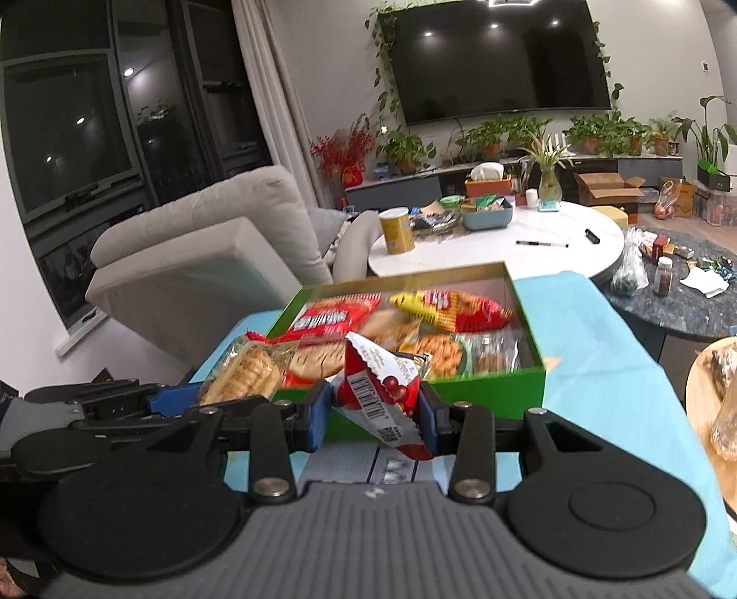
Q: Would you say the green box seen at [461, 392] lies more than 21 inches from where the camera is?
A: Nope
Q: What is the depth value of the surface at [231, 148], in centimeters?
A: 186 centimeters from the camera.
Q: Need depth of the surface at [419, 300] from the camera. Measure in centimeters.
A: Estimated at 35 centimeters.
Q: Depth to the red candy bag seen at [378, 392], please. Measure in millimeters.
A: 119 millimeters or so.
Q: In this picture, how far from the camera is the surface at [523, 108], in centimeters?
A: Close to 195 centimeters.
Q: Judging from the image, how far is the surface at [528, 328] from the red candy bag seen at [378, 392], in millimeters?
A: Somewhere around 202 millimeters.
